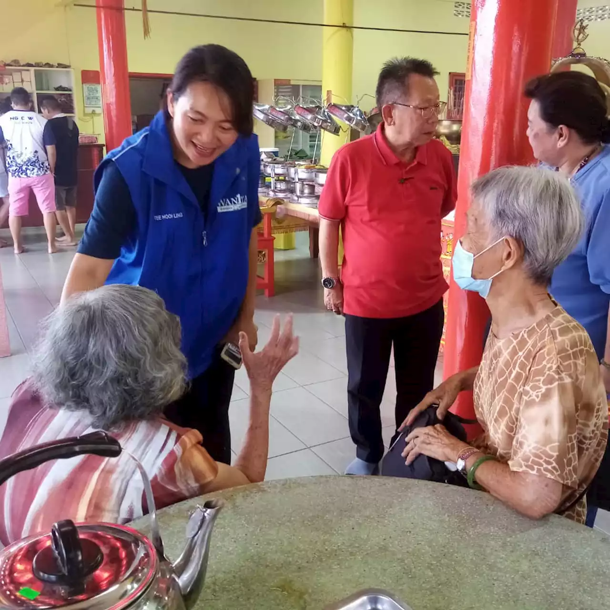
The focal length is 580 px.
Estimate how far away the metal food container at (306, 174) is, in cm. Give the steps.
Edge pixels: (294, 174), (315, 175)
Physical size ~ 17.7 cm
Size in the image = sqrt((315 - 294)**2 + (175 - 174)**2) = 21 px
Distance from the camera = focal length * physical size / size in the image = 580 * 17.7 / 21 = 488.9 cm
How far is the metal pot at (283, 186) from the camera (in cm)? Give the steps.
Edge pixels: (273, 185), (291, 185)
Physical size ~ 16.6 cm
Size in the image = 291 - 273 = 18 px
Distance from the camera = focal length * physical size / size in the image = 580 * 16.6 / 18 = 534.9 cm
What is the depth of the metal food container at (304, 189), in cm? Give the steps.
Edge pixels: (294, 189), (315, 189)
Physical size ~ 16.9 cm
Size in the image = 315 - 294 = 21 px
Distance from the camera = focal length * physical size / size in the image = 580 * 16.9 / 21 = 466.8 cm
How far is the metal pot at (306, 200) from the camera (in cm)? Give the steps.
Edge pixels: (291, 197), (318, 202)
Physical size ~ 22.9 cm
Size in the image = sqrt((318 - 291)**2 + (202 - 197)**2) = 27 px
Distance from the camera = focal length * physical size / size in the image = 580 * 22.9 / 27 = 491.9 cm
